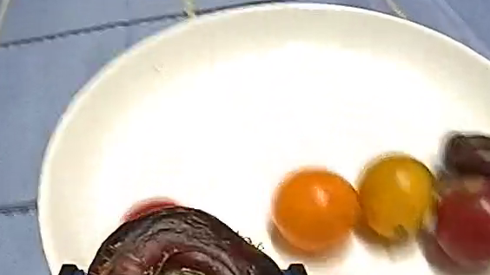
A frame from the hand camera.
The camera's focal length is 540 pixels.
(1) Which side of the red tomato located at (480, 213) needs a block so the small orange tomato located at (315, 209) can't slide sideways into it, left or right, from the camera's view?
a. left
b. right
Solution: a
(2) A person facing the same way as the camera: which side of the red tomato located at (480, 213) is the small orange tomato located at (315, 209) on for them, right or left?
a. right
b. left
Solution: b
